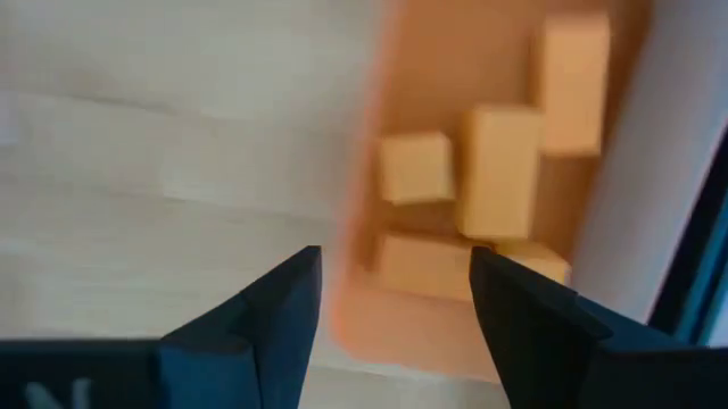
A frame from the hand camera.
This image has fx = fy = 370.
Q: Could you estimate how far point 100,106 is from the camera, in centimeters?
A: Around 20.2 cm.
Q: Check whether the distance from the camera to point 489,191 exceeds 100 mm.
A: Yes.
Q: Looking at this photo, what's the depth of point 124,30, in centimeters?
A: Around 19.4 cm.
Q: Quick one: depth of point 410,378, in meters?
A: Around 0.241 m.
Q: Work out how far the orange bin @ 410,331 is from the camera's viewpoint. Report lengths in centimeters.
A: Around 23.3 cm.
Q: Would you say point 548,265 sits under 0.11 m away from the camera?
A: No.
